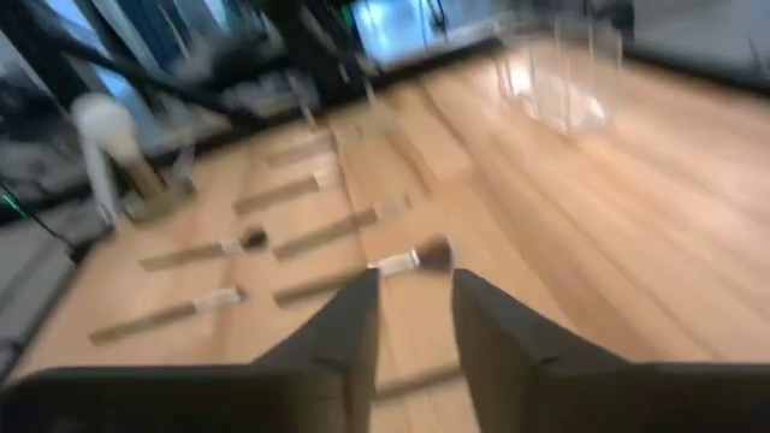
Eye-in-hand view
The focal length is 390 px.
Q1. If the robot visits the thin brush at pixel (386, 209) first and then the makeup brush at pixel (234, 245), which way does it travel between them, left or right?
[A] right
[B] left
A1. B

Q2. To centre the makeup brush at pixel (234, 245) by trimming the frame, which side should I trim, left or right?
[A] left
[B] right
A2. B

